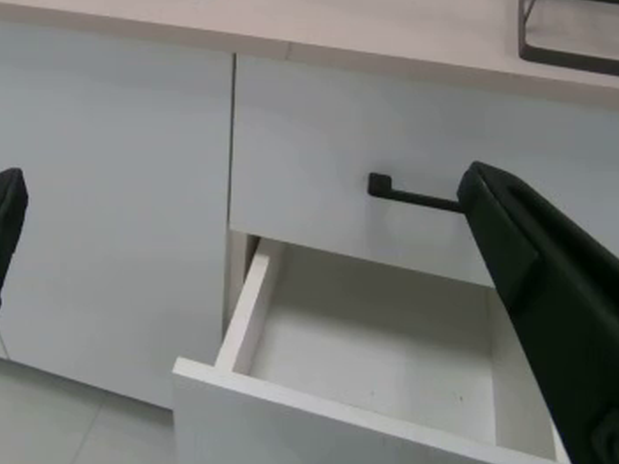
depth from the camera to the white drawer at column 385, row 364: 30.0 in
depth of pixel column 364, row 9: 21.0 in
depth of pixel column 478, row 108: 19.9 in
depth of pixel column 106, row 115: 22.1 in
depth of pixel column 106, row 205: 25.3 in
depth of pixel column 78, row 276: 28.9 in
